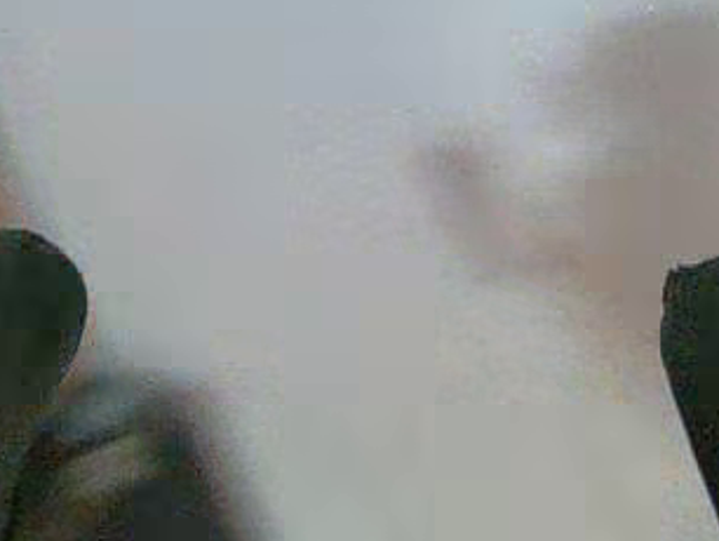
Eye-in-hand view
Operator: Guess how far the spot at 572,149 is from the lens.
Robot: 38.8 cm.
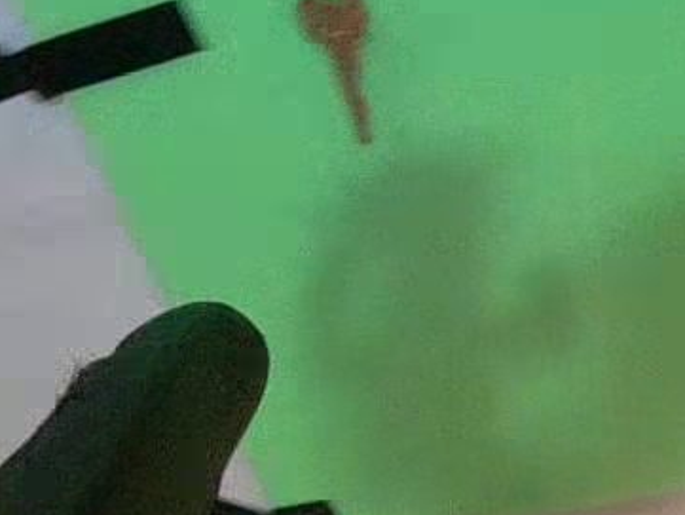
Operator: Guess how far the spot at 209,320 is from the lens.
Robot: 9.6 cm.
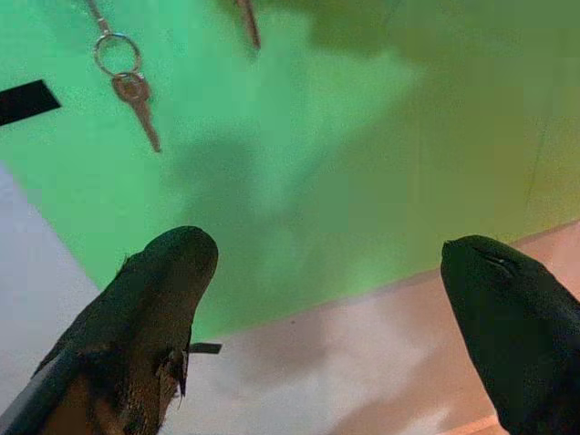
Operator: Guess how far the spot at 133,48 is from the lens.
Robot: 20.0 cm.
